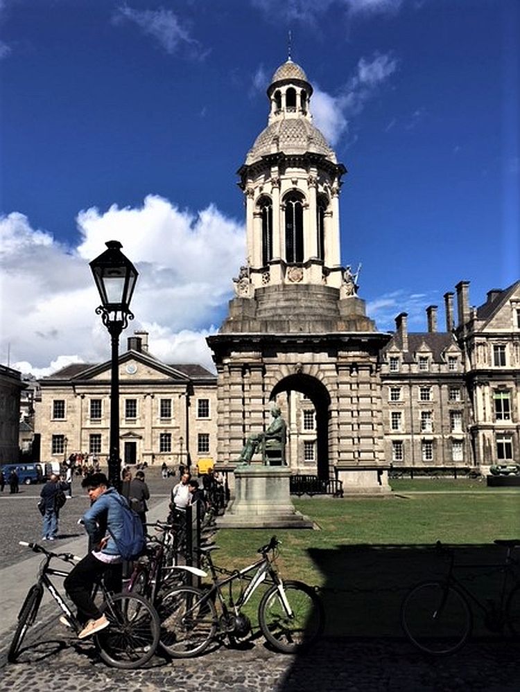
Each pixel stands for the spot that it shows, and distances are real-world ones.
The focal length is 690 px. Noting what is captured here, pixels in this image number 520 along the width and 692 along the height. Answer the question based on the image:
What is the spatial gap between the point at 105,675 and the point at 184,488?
26.2ft

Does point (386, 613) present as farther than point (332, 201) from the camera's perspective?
No

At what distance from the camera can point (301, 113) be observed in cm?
3638

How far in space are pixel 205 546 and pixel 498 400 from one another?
58826 millimetres

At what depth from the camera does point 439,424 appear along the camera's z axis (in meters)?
65.9

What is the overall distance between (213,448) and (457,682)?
64.3 metres

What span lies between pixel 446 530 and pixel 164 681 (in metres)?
12.8

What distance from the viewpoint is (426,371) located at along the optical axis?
220 feet

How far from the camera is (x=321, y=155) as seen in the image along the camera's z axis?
34.5 metres

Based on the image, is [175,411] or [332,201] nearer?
[332,201]

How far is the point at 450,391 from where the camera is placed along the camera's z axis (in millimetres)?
66625

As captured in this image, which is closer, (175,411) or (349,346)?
(349,346)

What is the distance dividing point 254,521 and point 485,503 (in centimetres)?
1304

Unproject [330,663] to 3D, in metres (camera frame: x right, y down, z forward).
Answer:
(0.72, 3.27, 7.11)

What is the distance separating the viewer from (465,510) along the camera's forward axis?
24672 mm

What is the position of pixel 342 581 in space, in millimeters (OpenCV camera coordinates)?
(1343, 3821, 11219)

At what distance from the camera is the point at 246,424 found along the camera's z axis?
3056 cm

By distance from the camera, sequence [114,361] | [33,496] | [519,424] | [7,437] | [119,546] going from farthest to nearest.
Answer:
[7,437], [519,424], [33,496], [114,361], [119,546]

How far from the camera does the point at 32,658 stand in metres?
7.35

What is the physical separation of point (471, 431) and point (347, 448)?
37.8 meters

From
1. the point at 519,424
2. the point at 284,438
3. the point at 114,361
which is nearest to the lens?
the point at 114,361

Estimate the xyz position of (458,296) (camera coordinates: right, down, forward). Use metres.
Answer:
(19.96, -5.02, 69.56)

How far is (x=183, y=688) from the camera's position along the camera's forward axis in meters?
6.45
